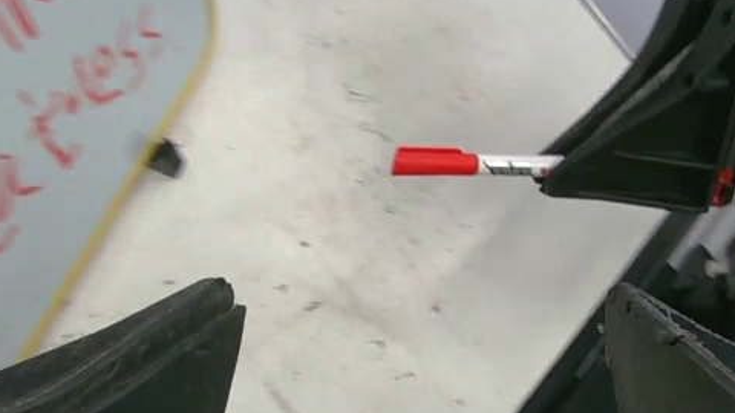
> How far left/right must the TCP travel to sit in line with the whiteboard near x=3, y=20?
Left 162mm
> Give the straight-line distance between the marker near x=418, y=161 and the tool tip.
Approximately 166mm
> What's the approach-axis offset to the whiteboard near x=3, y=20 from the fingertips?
Approximately 133mm
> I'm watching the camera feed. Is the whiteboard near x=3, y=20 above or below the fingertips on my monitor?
Above
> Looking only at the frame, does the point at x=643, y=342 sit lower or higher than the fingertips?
Lower
